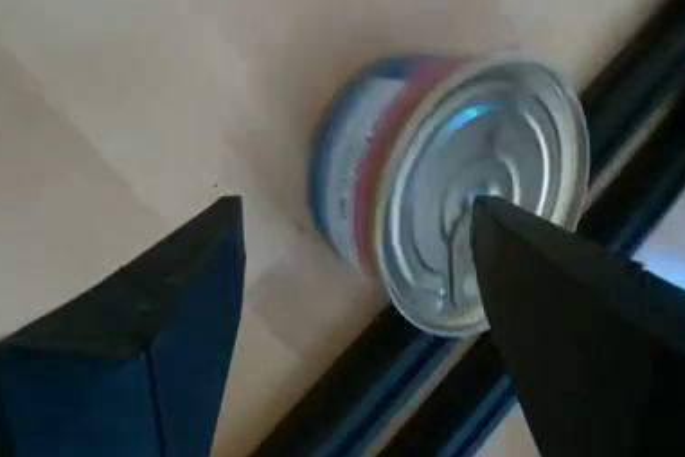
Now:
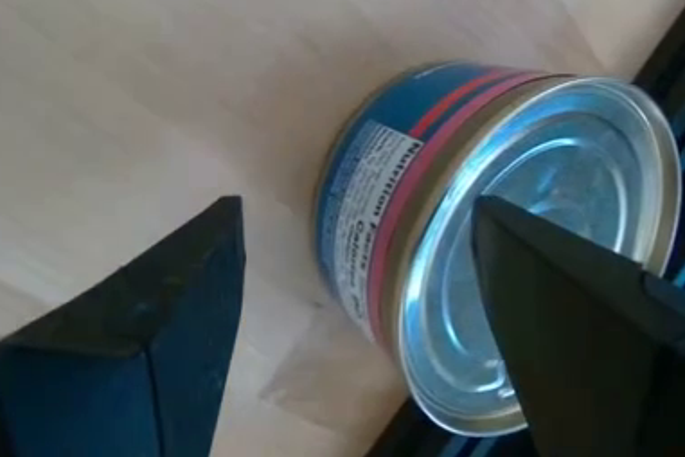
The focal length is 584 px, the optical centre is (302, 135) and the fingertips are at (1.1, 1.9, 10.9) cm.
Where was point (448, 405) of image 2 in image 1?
[408, 300]
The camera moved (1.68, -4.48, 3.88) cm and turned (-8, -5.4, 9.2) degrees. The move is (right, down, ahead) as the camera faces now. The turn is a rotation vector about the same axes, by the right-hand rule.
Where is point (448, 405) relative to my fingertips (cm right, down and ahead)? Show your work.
In image 1: (408, 300)
Lens distortion: small
Without the rotation = (408, 300) rotated by (8, 5.4, -9.2) degrees = (481, 195)
Parallax in y = 195 - 405 = -210 px
Pixels from centre = 195 - 135 = 60 px
Depth = (focal length * move down - pixels from centre * move ahead) / parallax = (584 * (-4.48) - 60 * 3.88) / (-210) = (-2616.32 - 232.8) / (-210) = -2849.12 / (-210) = 13.6 cm
Right of the camera = (x - centre x) * depth / focal length = (448 - 302) * 13.6 / 584 = 3.4 cm
Down from the camera = (y - centre y) * depth / focal length = (405 - 135) * 13.6 / 584 = 6.3 cm
From the fingertips = (right, down, depth) - fingertips = (3.4, 6.3, 13.6) - (1.1, 1.9, 10.9) = (2.3, 4.4, 2.7) cm
Between the fingers? no
